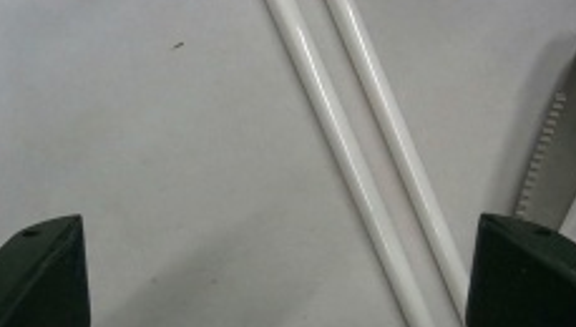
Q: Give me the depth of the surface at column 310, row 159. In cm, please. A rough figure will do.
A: 16
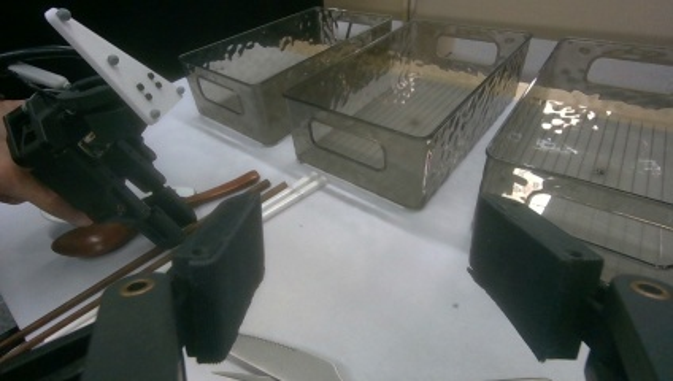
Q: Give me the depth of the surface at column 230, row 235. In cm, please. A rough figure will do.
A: 8
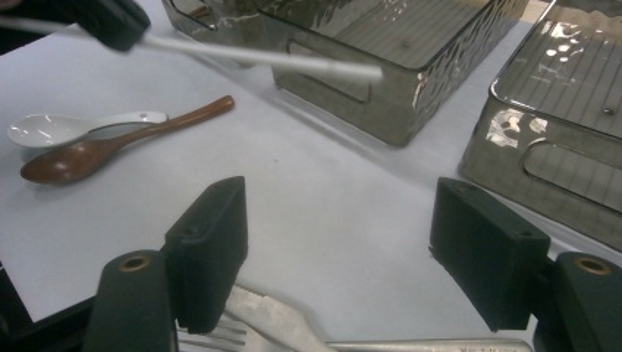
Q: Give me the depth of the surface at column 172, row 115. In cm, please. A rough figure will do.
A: 31
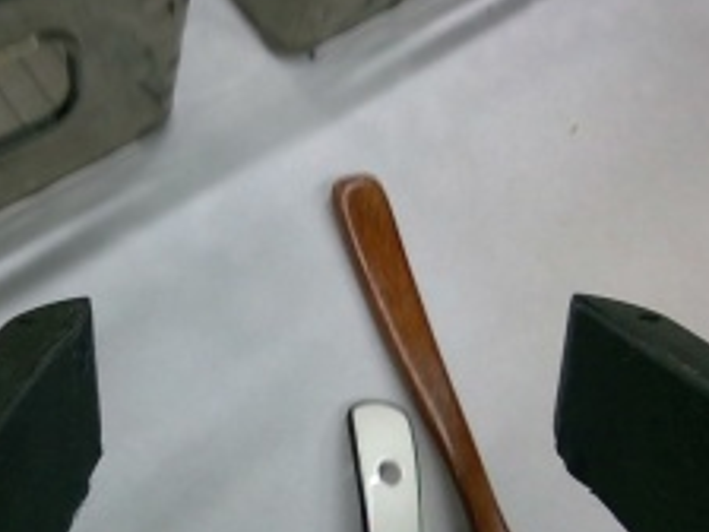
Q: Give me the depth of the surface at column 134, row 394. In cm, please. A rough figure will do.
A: 17
